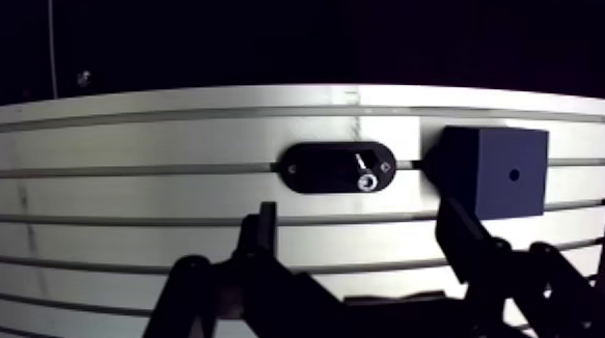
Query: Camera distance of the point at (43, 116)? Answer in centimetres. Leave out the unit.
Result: 33.8
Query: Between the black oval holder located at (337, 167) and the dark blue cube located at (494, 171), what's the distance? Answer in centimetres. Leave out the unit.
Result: 13.5
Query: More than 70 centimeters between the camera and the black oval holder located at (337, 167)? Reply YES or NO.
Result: NO
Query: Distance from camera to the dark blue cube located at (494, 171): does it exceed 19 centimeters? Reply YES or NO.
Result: YES
